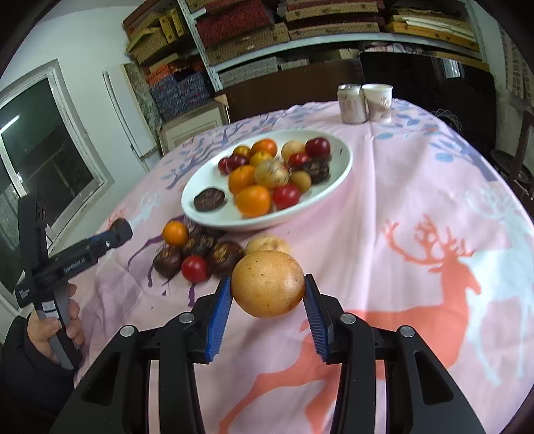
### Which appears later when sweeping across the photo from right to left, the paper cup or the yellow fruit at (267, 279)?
the yellow fruit

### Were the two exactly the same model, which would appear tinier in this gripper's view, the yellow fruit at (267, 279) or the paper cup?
the paper cup

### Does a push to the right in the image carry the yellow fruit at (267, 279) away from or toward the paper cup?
toward

